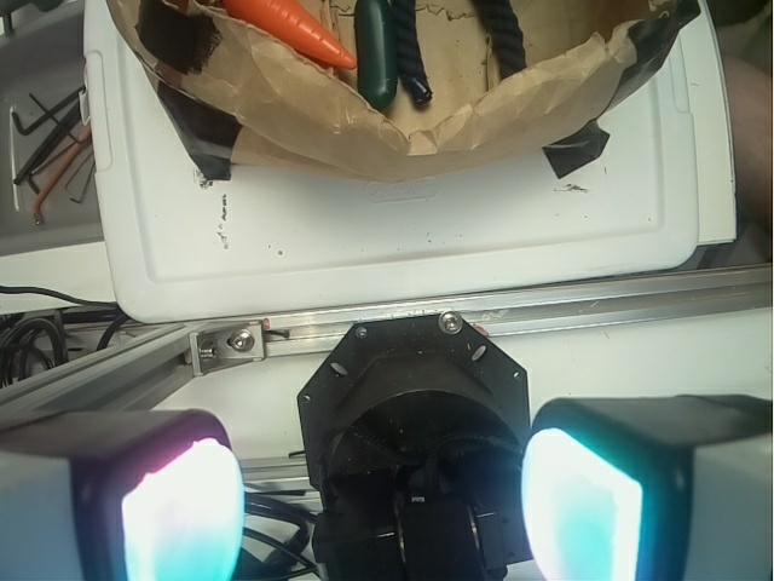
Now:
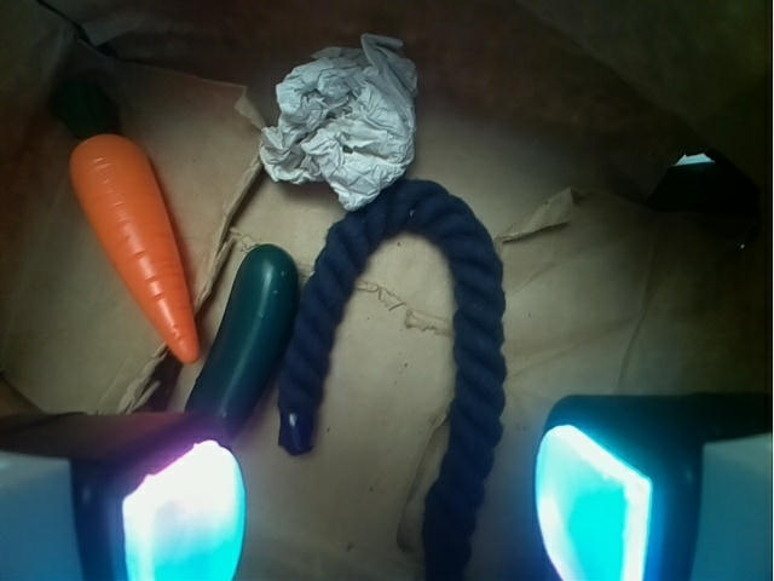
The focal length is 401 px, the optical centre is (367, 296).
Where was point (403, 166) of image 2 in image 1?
out of view
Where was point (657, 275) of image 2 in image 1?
out of view
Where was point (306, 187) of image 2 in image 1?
out of view
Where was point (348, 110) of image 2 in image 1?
out of view
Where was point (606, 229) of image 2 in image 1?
out of view
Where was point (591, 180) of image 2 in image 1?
out of view
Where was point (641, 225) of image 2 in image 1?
out of view
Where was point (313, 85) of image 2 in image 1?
out of view
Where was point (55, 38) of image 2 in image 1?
out of view
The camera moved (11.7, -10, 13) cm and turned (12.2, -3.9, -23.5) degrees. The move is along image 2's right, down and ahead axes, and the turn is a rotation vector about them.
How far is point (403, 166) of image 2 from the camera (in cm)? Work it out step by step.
In image 1: out of view, so can't triangulate
Estimated depth: about 13.8 cm
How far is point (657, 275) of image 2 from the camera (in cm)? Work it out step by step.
In image 1: out of view, so can't triangulate
Estimated depth: about 14.0 cm
